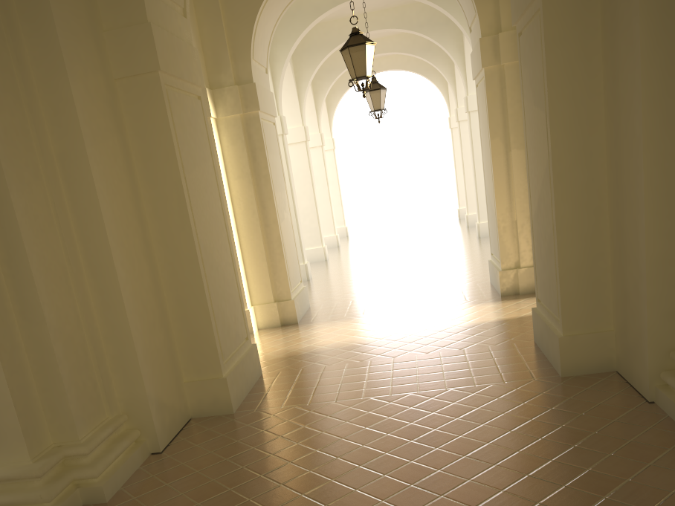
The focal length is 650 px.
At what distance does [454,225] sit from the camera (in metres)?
25.2

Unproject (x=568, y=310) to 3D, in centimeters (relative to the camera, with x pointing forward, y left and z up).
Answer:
(657, -231, -58)

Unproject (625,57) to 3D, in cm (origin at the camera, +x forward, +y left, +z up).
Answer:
(566, -231, 154)

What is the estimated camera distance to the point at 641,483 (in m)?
4.25

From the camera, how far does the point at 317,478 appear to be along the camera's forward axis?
5058 mm

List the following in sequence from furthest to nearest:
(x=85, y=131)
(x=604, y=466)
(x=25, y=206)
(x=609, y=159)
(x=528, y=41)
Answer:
(x=528, y=41) > (x=609, y=159) > (x=85, y=131) > (x=25, y=206) > (x=604, y=466)

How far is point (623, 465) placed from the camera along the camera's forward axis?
4538mm

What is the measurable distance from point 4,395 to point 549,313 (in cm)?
545

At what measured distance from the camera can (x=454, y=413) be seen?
6036 mm

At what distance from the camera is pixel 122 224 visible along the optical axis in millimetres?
6272

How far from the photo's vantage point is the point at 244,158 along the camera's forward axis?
11.2 meters

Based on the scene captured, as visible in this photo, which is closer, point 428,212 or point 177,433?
point 177,433

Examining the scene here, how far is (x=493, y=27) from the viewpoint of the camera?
10.7 m

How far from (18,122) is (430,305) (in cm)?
737

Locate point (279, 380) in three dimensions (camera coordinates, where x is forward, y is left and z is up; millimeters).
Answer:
(8071, 727, -1590)

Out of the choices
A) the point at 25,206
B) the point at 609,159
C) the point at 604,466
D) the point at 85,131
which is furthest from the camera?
the point at 609,159

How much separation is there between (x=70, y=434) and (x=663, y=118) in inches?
214

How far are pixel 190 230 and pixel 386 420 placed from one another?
281 cm

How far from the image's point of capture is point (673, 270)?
5.46m

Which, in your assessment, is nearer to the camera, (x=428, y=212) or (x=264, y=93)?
(x=264, y=93)

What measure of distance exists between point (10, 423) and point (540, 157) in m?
5.57

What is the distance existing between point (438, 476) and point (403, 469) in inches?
12.6

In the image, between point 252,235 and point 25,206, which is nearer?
point 25,206
